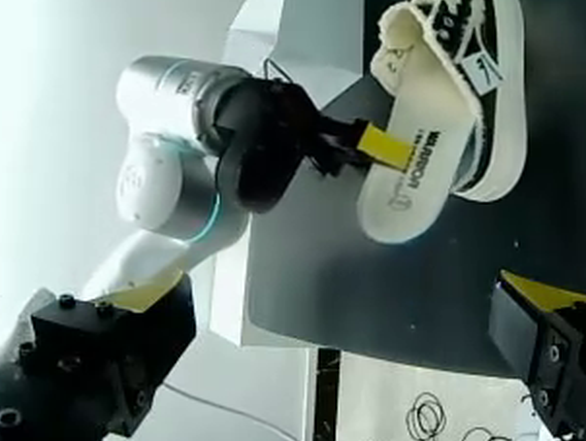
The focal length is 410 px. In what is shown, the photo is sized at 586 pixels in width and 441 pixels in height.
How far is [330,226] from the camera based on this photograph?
0.580 meters

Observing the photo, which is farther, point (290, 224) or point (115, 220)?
point (115, 220)

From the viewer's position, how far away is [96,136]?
4.966 feet

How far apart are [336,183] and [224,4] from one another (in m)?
1.568

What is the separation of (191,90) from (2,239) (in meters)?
1.443

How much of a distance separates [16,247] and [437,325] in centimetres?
158.5

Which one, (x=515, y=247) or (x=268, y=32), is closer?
(x=515, y=247)

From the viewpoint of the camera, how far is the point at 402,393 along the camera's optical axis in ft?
4.716

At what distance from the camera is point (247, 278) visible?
1.295 m

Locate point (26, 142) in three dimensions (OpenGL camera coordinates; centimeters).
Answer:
(-109.7, 24.9, -139.2)

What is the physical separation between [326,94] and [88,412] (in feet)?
1.984

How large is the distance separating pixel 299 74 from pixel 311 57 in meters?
0.047

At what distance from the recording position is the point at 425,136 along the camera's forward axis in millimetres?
291

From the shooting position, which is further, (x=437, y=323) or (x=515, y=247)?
(x=437, y=323)

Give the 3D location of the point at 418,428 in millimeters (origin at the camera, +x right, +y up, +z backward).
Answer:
(423, -791, -1328)

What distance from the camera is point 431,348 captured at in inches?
14.39

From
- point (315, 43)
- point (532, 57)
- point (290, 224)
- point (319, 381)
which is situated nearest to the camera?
point (532, 57)

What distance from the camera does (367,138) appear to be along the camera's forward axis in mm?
295

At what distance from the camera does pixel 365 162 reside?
32.0cm

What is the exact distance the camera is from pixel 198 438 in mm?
1601

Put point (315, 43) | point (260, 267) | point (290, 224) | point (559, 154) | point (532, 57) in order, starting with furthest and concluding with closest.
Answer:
point (260, 267) → point (290, 224) → point (315, 43) → point (532, 57) → point (559, 154)

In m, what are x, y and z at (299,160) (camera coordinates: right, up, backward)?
(0.006, 0.055, -0.370)

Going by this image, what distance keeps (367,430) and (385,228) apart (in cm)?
160.7
